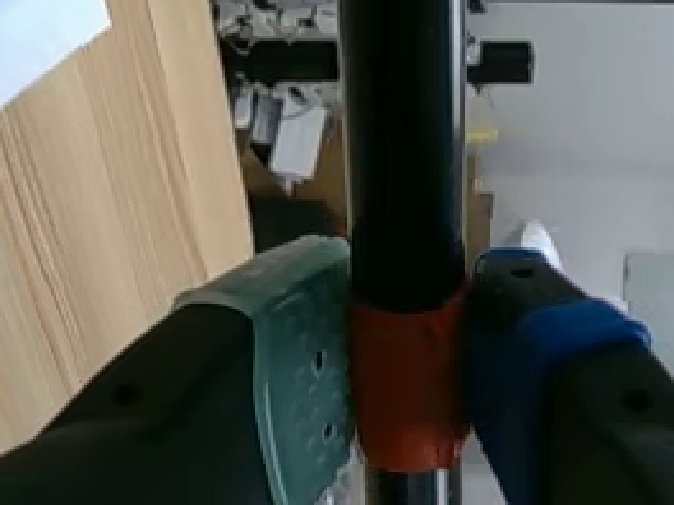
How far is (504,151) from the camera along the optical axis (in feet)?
9.145

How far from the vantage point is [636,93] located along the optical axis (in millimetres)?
2332

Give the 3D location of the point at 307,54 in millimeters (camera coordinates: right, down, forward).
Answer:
(-54, -391, 2015)

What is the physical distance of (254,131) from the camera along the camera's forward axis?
2.245 m

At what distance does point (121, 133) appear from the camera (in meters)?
0.564

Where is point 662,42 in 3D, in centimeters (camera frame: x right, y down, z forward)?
(70.7, -46.2, 210.3)

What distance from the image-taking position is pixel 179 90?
24.49 inches

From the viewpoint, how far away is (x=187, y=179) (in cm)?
64.0

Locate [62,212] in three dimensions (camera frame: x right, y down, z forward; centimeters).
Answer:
(-13.1, -1.9, 51.5)

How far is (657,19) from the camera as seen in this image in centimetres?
203.2

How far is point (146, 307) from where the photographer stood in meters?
0.600

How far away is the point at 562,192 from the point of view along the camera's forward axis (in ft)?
9.375
